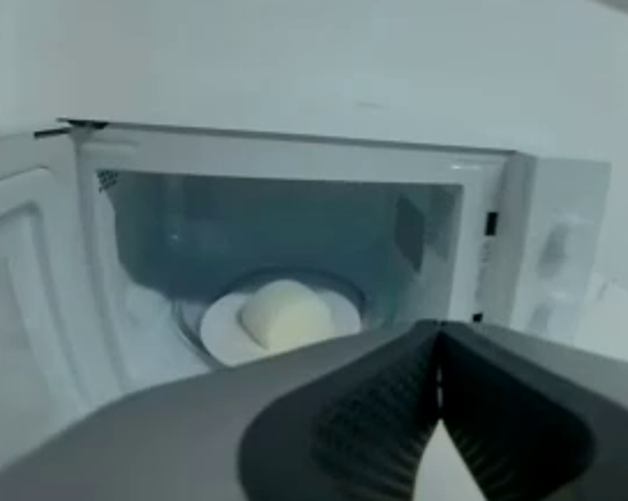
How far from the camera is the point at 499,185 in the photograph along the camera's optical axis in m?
0.26

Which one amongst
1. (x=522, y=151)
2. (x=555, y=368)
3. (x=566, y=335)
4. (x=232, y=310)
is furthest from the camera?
(x=232, y=310)

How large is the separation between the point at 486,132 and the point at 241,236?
1.396 feet

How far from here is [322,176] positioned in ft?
0.81

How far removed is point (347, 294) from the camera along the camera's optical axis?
0.44 metres

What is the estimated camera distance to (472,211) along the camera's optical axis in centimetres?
26.6

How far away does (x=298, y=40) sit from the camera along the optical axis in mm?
451

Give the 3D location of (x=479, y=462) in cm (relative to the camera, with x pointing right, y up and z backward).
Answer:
(4.1, -6.4, -9.0)

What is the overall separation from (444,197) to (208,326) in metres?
0.26

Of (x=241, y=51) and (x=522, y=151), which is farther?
(x=241, y=51)

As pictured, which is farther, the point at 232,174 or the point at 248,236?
the point at 248,236

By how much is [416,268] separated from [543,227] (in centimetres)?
15.4

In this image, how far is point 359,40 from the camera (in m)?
0.45

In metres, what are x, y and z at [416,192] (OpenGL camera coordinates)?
(0.111, 0.062, -0.373)

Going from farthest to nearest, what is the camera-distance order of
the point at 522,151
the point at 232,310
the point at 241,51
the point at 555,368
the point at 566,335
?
the point at 241,51
the point at 232,310
the point at 566,335
the point at 522,151
the point at 555,368

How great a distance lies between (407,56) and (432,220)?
298mm

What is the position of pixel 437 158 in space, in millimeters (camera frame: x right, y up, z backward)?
(91, 69, -247)

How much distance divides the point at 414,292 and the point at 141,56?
0.48 m

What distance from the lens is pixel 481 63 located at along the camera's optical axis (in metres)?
0.47

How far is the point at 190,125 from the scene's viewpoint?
0.23 metres

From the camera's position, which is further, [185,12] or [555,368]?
[185,12]

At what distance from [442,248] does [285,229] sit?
0.27 metres

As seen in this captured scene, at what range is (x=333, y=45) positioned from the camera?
454 mm
